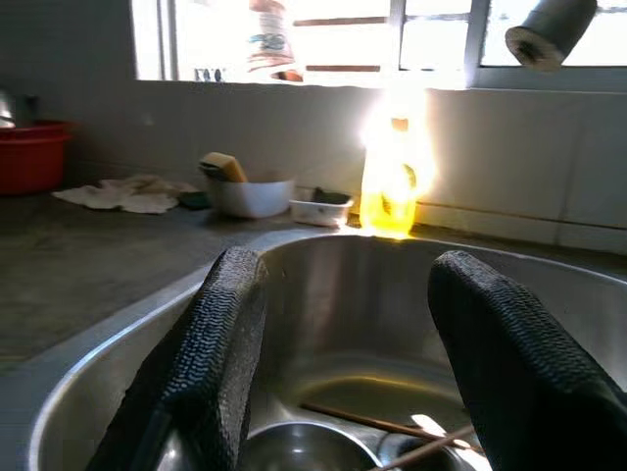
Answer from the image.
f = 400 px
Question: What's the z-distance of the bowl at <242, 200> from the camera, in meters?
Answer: About 0.544 meters

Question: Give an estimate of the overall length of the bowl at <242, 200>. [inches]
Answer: About 4.5 inches

